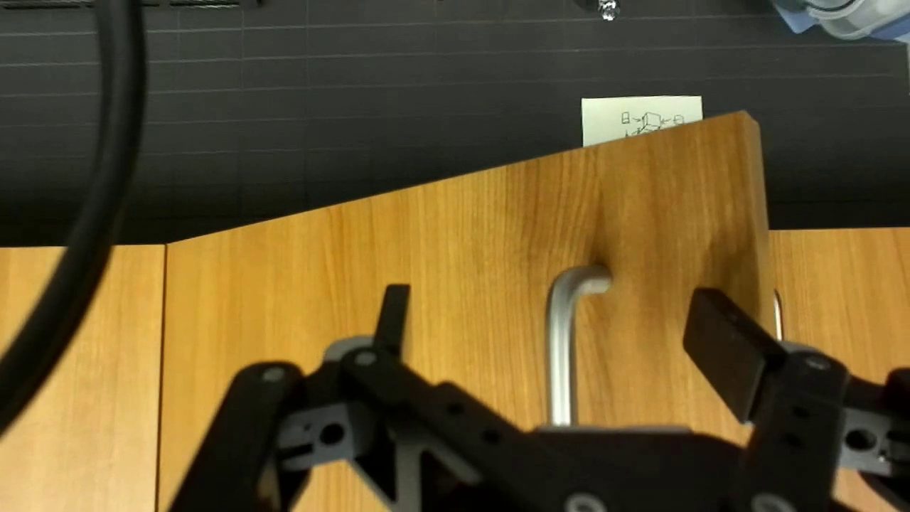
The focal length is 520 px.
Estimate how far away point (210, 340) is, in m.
0.41
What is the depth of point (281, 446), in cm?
9.9
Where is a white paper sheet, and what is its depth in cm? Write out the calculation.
Position in the image: (617, 118)
Opposite edges: (582, 122), (702, 116)
Size in pixels = √((702 − 582)² + (122 − 116)²) = 120 px
Actual size ≈ 18.2 cm
Distance from the camera = focal length × actual size ÷ size in pixels = 520 × 18.2 ÷ 120 = 78.9 cm
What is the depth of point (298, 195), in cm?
77.5
